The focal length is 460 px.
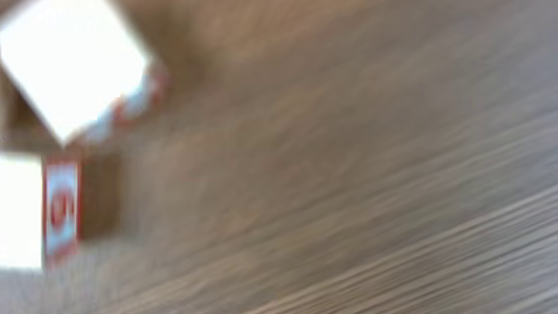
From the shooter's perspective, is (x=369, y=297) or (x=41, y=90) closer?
(x=41, y=90)

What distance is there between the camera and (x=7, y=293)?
0.146 metres

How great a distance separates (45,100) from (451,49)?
12.4 cm

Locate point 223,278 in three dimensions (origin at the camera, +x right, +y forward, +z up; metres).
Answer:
(-0.019, 0.151, -0.041)

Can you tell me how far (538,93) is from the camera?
0.156 meters

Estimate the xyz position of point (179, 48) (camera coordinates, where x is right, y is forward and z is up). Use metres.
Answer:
(-0.032, 0.149, 0.035)

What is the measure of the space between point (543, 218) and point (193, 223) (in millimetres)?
120

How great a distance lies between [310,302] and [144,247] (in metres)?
0.059

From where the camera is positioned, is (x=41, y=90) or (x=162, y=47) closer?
(x=41, y=90)

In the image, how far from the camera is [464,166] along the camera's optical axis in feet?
0.510

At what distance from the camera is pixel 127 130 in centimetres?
14.9

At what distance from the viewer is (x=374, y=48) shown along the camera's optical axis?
0.153 meters

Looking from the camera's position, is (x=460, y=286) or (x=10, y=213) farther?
(x=460, y=286)

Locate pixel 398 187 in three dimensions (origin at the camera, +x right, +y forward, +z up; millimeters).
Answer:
(40, 154, -11)

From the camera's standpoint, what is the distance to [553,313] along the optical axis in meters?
0.159

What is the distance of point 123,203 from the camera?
0.149 meters

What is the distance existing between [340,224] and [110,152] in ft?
0.260

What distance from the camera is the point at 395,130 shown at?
0.154 meters

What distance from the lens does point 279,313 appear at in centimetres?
15.3

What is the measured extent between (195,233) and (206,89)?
47mm

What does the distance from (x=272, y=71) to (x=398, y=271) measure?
80 millimetres
